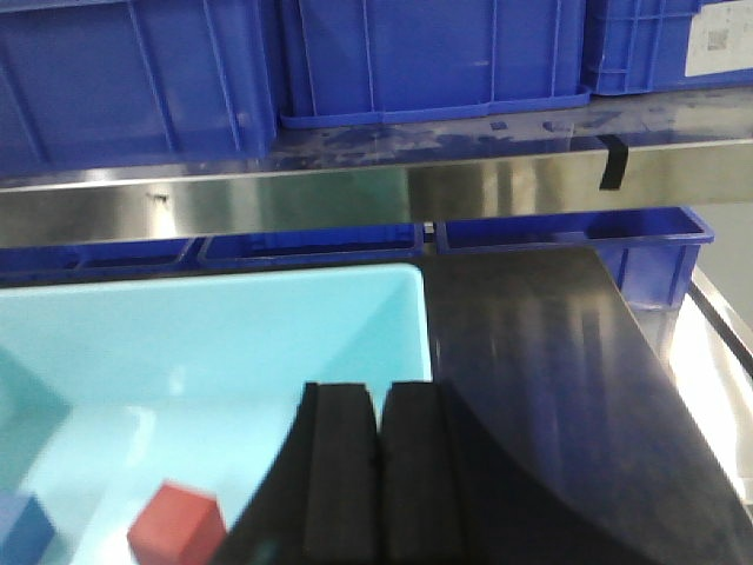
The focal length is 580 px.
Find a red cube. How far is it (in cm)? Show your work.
Location: (179, 530)
Endpoints: (134, 523), (222, 523)
Size in pixels = 222 − 134 = 88 px
Real size ≈ 4.5 cm
Depth = focal length × real size ÷ size in pixels = 580 × 4.5 ÷ 88 = 29.7 cm
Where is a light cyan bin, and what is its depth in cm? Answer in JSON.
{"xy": [142, 383], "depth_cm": 42.0}
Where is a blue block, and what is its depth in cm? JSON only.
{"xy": [27, 532], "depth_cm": 32.1}
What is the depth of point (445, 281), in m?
0.539
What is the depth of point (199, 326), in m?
0.394
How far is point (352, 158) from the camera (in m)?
0.538
